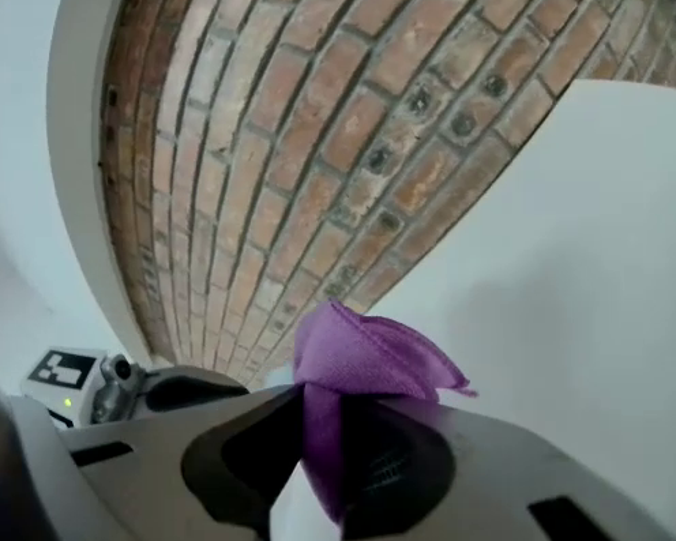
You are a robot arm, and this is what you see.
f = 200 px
<question>Can you tell if the surface at <338, 315> is closer to the camera than the surface at <427, 409>? Reply YES or NO.</question>
<answer>NO.</answer>
<question>Is the camera more than 0.4 m away from the surface at <271, 104>? Reply YES or NO.</question>
<answer>NO.</answer>
<question>Say which is more distant from the camera: the surface at <416, 243> or the surface at <440, 151>.</question>
<answer>The surface at <416, 243>.</answer>
<question>Find the depth of the surface at <423, 263>.</question>
<answer>0.352 m.</answer>
